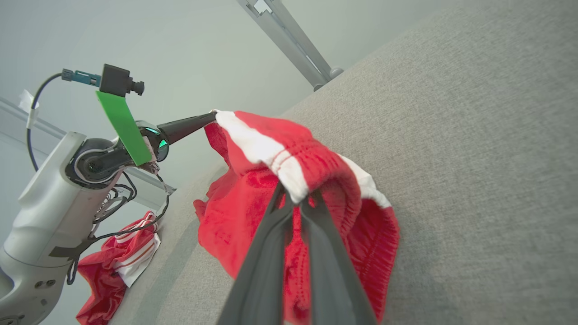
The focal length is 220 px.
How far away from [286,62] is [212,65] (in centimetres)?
19.6

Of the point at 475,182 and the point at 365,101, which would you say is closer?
the point at 475,182

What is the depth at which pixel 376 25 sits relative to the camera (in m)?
0.484

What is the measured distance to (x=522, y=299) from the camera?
0.286 ft

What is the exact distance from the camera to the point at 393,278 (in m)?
0.125

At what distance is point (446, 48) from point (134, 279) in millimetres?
578

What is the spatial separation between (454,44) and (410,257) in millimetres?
182

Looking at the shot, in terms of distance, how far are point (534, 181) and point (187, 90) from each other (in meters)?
0.713

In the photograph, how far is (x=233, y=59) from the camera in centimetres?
56.4

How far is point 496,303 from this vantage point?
0.092 meters

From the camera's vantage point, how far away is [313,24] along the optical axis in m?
0.499

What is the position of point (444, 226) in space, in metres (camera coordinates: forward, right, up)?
(0.121, 0.087, -0.037)

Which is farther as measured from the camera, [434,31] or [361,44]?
[361,44]

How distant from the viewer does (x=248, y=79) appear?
600mm

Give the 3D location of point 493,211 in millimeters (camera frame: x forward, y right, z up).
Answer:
(110, 105, -26)

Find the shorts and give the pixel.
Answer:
(294, 180)

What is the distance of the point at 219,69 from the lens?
1.927 feet

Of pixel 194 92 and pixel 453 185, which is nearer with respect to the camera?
pixel 453 185
